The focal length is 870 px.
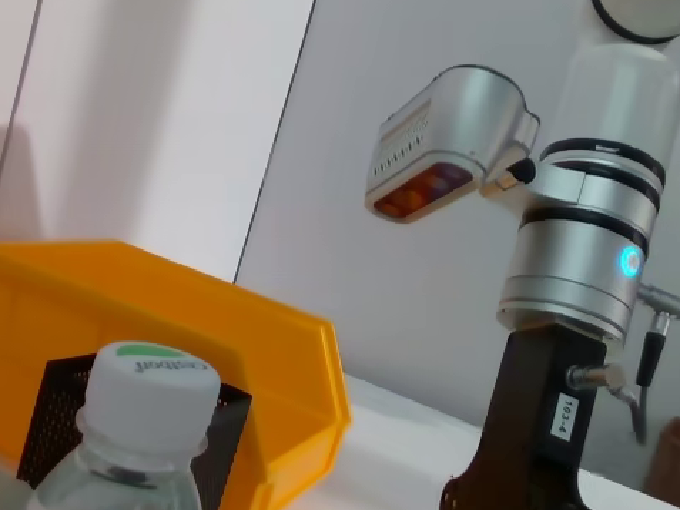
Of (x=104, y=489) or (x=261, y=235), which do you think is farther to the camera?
(x=261, y=235)

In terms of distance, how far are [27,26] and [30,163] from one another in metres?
0.095

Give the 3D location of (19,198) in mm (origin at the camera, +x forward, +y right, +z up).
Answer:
(614, -223, 39)

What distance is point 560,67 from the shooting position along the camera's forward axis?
2.887 feet

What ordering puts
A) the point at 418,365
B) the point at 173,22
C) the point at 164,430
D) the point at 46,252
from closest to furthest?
1. the point at 164,430
2. the point at 46,252
3. the point at 173,22
4. the point at 418,365

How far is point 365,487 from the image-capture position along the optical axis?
2.092ft

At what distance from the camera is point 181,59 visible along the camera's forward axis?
747mm

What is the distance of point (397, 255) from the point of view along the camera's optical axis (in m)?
0.931

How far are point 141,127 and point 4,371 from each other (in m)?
0.269

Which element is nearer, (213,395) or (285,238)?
(213,395)

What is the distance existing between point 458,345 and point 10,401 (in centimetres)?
50.9

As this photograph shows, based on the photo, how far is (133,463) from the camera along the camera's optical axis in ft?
0.690

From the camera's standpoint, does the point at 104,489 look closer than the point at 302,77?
Yes

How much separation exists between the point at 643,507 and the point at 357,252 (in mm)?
381

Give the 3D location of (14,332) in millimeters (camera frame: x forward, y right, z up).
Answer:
(512, -189, -46)

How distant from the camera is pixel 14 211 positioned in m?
0.613

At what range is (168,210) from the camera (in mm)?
805

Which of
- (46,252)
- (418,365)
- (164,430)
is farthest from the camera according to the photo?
(418,365)

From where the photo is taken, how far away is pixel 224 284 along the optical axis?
0.600 m

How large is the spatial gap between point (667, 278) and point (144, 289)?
2367 millimetres

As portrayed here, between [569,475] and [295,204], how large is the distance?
609mm

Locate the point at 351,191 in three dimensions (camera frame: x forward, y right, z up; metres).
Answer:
(0.943, 0.012, 0.069)

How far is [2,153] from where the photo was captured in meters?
0.585
